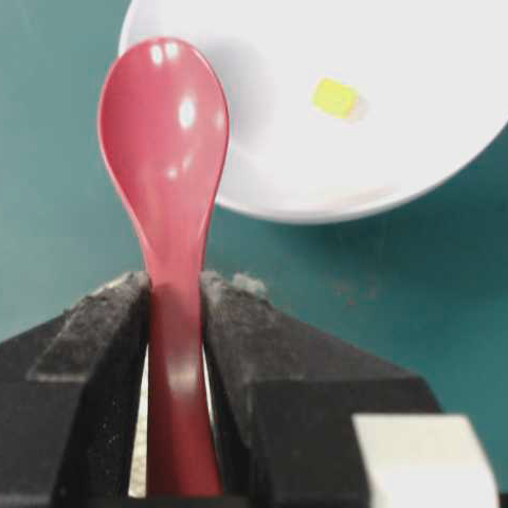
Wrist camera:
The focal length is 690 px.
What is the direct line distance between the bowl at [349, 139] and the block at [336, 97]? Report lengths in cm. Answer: 1.9 cm
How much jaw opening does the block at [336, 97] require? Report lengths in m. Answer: 0.013 m
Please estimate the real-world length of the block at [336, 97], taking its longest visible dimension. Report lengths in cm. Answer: 1.9 cm
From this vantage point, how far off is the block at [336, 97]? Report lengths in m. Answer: 0.279 m
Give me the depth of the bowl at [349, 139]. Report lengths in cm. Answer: 28.6 cm
